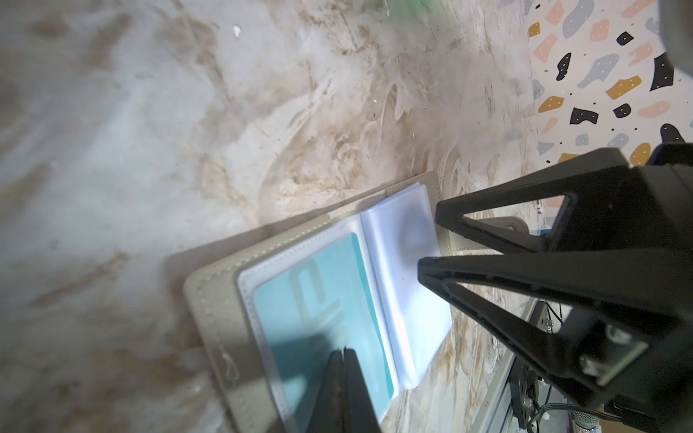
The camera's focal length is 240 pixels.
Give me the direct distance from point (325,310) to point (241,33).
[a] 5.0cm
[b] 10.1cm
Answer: [b] 10.1cm
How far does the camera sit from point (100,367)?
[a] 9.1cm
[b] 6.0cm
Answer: [b] 6.0cm
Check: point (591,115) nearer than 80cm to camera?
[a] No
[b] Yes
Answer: [b] Yes
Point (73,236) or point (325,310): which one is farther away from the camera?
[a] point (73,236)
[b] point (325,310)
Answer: [b] point (325,310)
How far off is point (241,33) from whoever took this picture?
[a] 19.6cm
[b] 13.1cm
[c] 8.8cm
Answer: [c] 8.8cm
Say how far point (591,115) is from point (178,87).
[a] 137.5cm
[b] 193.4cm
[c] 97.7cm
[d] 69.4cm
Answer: [d] 69.4cm
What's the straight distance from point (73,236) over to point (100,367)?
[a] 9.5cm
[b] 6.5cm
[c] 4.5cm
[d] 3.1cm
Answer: [d] 3.1cm
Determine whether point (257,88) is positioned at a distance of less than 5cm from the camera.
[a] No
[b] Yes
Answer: [a] No
